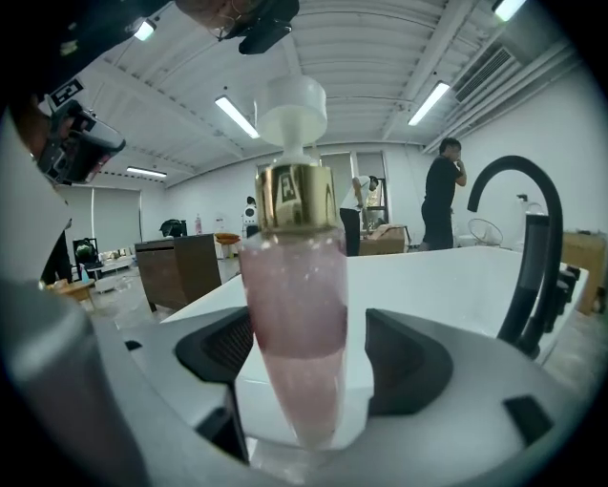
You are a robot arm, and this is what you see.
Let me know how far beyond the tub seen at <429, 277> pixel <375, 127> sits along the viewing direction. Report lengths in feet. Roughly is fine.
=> about 7 feet
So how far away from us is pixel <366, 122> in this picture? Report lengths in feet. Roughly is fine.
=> about 8 feet
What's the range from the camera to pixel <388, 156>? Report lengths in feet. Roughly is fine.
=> about 10 feet
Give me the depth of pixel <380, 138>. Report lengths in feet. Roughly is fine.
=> about 9 feet
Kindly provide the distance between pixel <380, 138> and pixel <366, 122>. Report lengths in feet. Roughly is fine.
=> about 2 feet
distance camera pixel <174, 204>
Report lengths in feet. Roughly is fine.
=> about 14 feet
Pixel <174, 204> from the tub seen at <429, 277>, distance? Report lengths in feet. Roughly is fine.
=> about 22 feet
